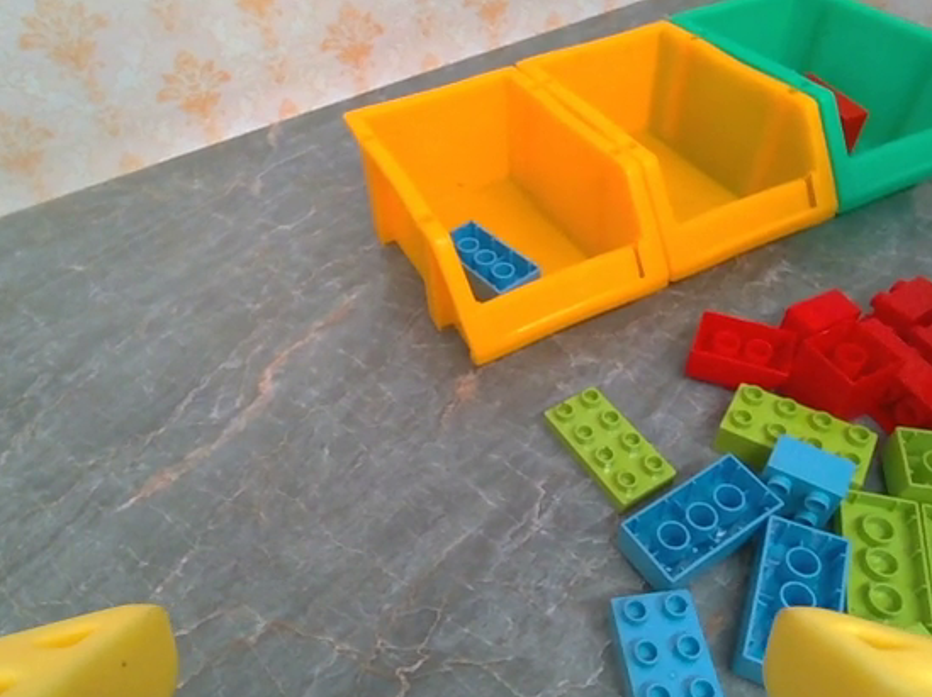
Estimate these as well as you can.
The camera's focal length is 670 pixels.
Hooking the blue brick at (674,694) and towing it rightward across the picture would take it which way, away from the centre or toward the centre?
[a] away from the centre
[b] toward the centre
a
Asked to hand over the left-hand one of the two as seen in the picture, which would you give, the blue lego at (486,255) or the blue brick at (674,694)?
[a] the blue lego
[b] the blue brick
a
Would the blue brick at (674,694) lead if the blue brick at (674,694) and the blue lego at (486,255) got reeled in toward the camera together?
[a] yes
[b] no
a
Relative to the blue lego at (486,255), does the blue brick at (674,694) belong to the foreground or the background of the shot?
[a] the background
[b] the foreground
b
